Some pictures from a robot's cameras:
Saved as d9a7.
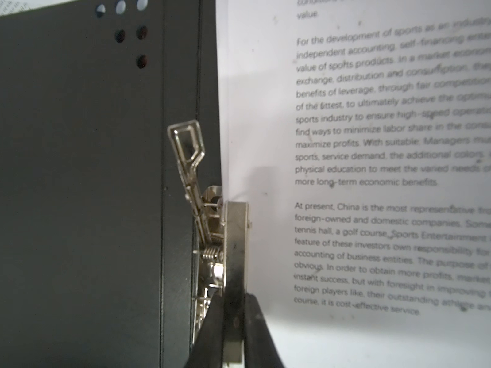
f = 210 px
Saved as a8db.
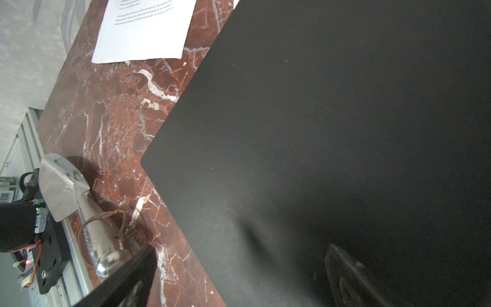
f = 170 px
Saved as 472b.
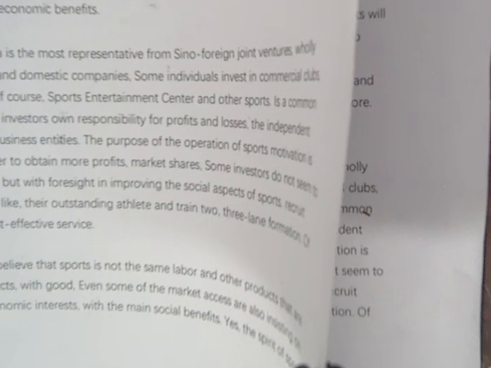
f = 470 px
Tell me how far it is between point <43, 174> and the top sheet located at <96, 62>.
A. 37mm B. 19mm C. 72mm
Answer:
A
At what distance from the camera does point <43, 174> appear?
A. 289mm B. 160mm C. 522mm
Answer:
B
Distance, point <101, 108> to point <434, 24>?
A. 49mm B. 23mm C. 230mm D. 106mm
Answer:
D
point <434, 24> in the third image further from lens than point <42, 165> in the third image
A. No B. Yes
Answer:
A
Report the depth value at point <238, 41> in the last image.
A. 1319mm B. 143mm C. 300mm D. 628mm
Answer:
B
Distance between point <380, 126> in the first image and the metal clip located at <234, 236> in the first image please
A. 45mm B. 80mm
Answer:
B
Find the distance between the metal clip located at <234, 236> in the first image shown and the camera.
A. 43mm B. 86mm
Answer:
B
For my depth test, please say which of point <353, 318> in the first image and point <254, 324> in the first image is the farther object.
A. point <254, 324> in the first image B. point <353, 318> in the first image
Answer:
B
